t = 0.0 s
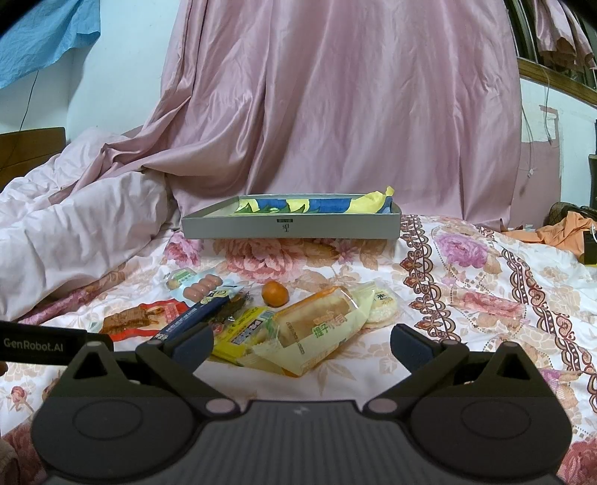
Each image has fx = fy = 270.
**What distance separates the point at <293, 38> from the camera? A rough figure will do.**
22 inches

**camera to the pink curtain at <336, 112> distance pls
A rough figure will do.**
26 inches

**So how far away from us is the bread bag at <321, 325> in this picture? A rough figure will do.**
9 inches

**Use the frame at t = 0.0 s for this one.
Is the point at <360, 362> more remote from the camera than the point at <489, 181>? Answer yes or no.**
no

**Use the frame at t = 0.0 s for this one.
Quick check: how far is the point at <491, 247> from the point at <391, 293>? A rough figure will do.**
8 inches

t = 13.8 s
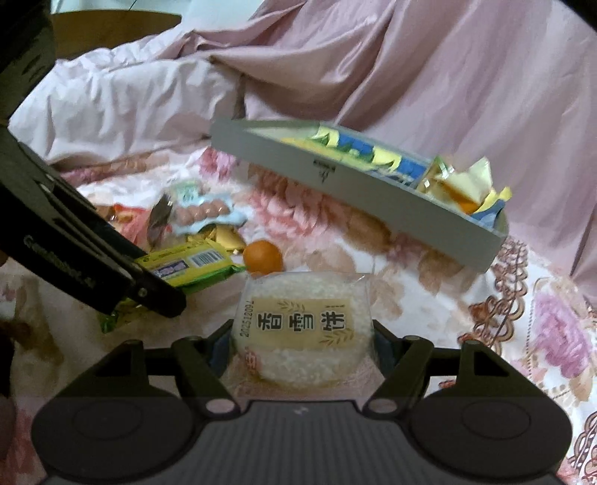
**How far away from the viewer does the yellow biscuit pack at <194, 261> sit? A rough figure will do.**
7 inches

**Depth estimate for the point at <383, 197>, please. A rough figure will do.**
8 inches

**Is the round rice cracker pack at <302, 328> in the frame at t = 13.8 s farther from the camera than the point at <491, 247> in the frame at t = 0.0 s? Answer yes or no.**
no

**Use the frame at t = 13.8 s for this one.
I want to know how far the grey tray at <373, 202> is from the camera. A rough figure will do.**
9 inches

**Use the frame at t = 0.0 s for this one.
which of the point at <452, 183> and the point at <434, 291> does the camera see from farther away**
the point at <452, 183>

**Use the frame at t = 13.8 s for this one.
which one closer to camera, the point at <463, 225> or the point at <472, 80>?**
the point at <463, 225>

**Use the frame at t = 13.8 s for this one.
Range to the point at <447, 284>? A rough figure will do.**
9 inches

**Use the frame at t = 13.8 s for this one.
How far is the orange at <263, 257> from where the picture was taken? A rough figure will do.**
9 inches

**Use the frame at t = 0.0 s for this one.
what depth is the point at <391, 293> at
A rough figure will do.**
13 inches

